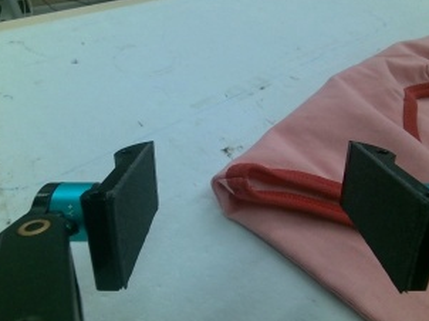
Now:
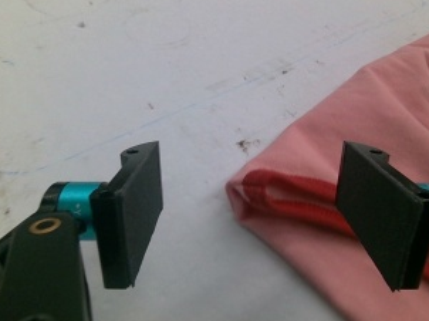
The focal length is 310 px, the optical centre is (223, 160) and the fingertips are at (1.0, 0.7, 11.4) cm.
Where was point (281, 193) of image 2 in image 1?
[263, 183]
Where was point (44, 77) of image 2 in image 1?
[41, 106]
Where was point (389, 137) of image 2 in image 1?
[360, 131]
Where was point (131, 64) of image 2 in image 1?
[121, 91]
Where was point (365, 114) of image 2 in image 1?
[336, 114]
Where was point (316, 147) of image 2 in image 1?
[293, 145]
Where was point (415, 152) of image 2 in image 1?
[383, 142]
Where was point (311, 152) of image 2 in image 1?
[289, 150]
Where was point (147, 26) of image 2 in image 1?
[134, 58]
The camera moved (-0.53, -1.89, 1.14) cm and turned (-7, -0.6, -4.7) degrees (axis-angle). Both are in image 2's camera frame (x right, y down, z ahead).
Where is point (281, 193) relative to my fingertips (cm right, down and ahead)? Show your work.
Match in image 1: (263, 183)
Lens distortion: small
With the camera's turn undone = (263, 183) rotated by (7, 0.6, 4.7) degrees = (266, 148)
Shift in y = 148 - 193 = -45 px
Pixels from centre = 148 - 160 = -12 px
Depth = (focal length * move down - pixels from centre * move ahead) / shift = (310 * (-1.89) - (-12) * 1.14) / (-45) = (-585.9 - (-13.68)) / (-45) = -572.22 / (-45) = 12.7 cm
Right of the camera = (x - centre x) * depth / focal length = (281 - 223) * 12.7 / 310 = 2.4 cm
Down from the camera = (y - centre y) * depth / focal length = (193 - 160) * 12.7 / 310 = 1.4 cm
From the fingertips = (right, down, depth) - fingertips = (2.4, 1.4, 12.7) - (1.0, 0.7, 11.4) = (1.4, 0.7, 1.3) cm
Between the fingers? maybe
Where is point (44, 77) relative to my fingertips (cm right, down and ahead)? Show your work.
Match in image 1: (41, 106)
Lens distortion: small
With the camera's turn undone = (41, 106) rotated by (7, 0.6, 4.7) degrees = (46, 51)
Shift in y = 51 - 77 = -26 px
Pixels from centre = 51 - 160 = -109 px
Depth = (focal length * move down - pixels from centre * move ahead) / shift = (310 * (-1.89) - (-109) * 1.14) / (-26) = (-585.9 - (-124.26)) / (-26) = -461.64 / (-26) = 17.8 cm
Right of the camera = (x - centre x) * depth / focal length = (44 - 223) * 17.8 / 310 = -10.3 cm
Down from the camera = (y - centre y) * depth / focal length = (77 - 160) * 17.8 / 310 = -4.8 cm
From the fingertips = (right, down, depth) - fingertips = (-10.3, -4.8, 17.8) - (1.0, 0.7, 11.4) = (-11.3, -5.5, 6.4) cm
Between the fingers? no
